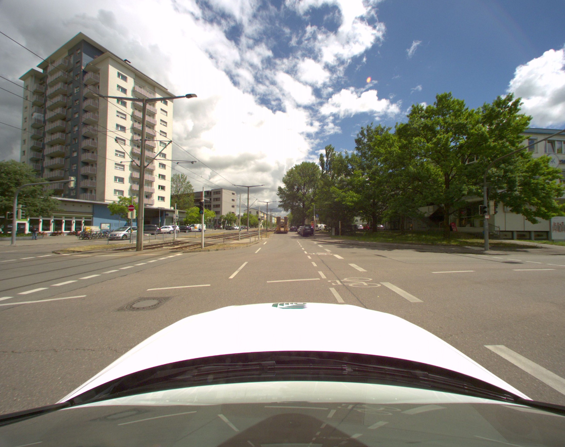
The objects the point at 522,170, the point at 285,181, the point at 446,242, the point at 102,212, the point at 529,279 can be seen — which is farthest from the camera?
the point at 285,181

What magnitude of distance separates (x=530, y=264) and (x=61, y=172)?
71558 millimetres

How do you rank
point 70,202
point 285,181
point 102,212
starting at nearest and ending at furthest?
1. point 70,202
2. point 102,212
3. point 285,181

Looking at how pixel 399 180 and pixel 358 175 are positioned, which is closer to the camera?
pixel 399 180

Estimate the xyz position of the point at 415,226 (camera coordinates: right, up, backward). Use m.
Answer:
(20.28, -0.70, -33.27)

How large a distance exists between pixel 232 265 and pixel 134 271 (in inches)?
133

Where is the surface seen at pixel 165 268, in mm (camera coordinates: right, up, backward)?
(-4563, -1724, -7972)

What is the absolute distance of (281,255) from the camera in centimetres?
1124

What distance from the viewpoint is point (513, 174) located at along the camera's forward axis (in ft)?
42.1

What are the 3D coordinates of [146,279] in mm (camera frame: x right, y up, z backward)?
(-4150, -1690, -6276)

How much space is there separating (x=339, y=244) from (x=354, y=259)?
8011 millimetres

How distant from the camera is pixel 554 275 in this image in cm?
604

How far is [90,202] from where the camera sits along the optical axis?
3680cm

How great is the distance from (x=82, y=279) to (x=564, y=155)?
123ft

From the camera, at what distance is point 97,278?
638cm

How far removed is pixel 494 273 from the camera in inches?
252

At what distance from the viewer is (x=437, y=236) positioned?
20359 mm

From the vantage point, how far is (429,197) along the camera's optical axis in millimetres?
15054

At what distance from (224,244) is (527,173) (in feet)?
68.1

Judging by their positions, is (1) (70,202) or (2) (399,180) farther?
(1) (70,202)

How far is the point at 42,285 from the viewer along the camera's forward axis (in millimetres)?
5764

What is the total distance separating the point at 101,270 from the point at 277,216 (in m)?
35.3

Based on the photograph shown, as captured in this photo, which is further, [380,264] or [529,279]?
[380,264]
